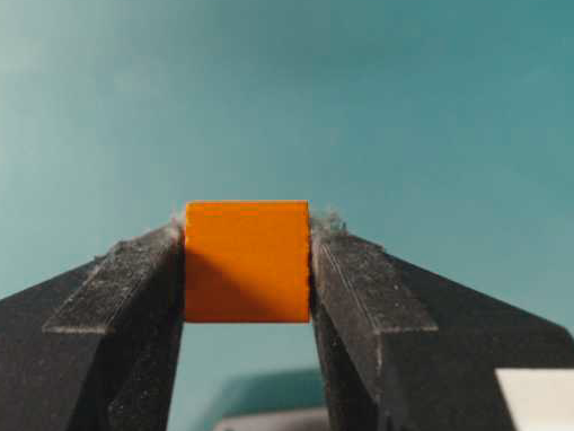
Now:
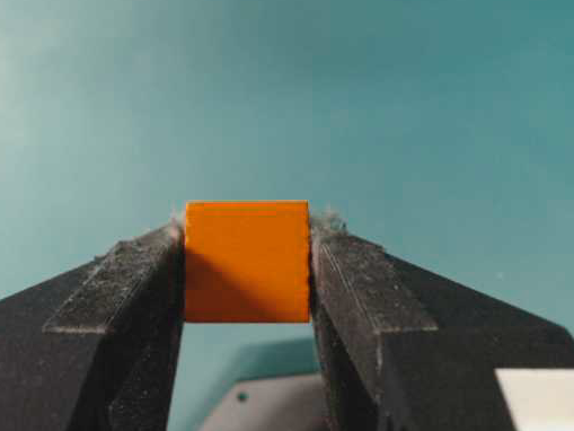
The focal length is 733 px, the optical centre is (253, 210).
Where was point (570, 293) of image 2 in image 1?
[565, 326]
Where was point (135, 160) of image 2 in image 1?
[116, 187]
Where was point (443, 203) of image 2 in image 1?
[435, 232]
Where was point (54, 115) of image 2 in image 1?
[32, 140]
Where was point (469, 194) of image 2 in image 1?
[462, 223]
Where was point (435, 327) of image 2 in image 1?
on the gripper
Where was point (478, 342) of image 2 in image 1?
on the gripper
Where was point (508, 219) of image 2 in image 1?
[501, 249]
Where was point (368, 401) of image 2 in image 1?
on the gripper
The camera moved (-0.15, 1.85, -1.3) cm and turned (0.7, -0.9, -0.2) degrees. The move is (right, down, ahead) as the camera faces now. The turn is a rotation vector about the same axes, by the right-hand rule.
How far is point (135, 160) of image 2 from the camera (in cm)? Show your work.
In image 1: (116, 187)
Lens distortion: small
Corrected for the turn = (116, 187) rotated by (-0.7, 0.9, 0.2) degrees = (128, 196)
Shift in y = 196 - 160 = 36 px
Pixels from centre = 196 - 210 = -14 px
Depth = (focal length * move down - pixels from centre * move ahead) / shift = (733 * 1.85 - (-14) * (-1.3)) / 36 = (1356.05 - 18.2) / 36 = 1337.85 / 36 = 37.2 cm
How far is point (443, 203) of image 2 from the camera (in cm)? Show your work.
In image 1: (435, 232)
Lens distortion: small
Corrected for the turn = (435, 232) rotated by (-0.7, 0.9, 0.2) degrees = (447, 242)
Shift in y = 242 - 203 = 39 px
Pixels from centre = 242 - 210 = 32 px
Depth = (focal length * move down - pixels from centre * move ahead) / shift = (733 * 1.85 - 32 * (-1.3)) / 39 = (1356.05 - (-41.6)) / 39 = 1397.65 / 39 = 35.8 cm
